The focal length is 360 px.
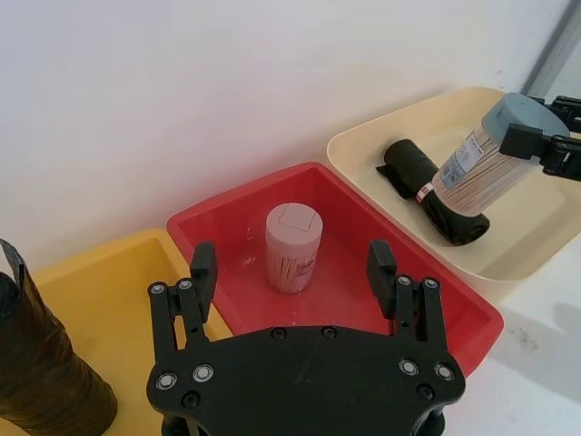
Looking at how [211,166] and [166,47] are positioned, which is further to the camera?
[211,166]

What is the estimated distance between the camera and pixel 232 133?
0.368m

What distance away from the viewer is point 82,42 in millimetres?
240

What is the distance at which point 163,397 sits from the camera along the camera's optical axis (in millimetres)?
101

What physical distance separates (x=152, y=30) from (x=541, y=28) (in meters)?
0.720

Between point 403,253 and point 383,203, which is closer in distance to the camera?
point 403,253

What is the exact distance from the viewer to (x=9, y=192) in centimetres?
25.8

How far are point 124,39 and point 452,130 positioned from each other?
0.517m

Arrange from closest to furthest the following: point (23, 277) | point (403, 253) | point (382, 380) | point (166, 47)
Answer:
point (382, 380), point (23, 277), point (166, 47), point (403, 253)

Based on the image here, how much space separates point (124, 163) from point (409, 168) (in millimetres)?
329

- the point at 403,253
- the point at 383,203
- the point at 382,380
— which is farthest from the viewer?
the point at 383,203

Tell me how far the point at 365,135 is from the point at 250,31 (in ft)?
0.691

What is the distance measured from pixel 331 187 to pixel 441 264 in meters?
0.138

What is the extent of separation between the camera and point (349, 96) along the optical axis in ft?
1.466

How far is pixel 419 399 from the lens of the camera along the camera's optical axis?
0.328 feet

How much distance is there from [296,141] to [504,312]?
299 mm

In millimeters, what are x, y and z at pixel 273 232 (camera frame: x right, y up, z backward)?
(-16, -17, -309)

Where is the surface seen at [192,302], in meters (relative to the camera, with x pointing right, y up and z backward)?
(-0.040, -0.036, -0.145)

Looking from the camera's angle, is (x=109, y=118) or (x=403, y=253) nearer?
(x=109, y=118)

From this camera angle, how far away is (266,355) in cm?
11.2

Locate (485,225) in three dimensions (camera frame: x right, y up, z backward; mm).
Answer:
(220, -15, -405)

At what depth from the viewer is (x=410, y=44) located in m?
0.458

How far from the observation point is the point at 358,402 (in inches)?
3.88
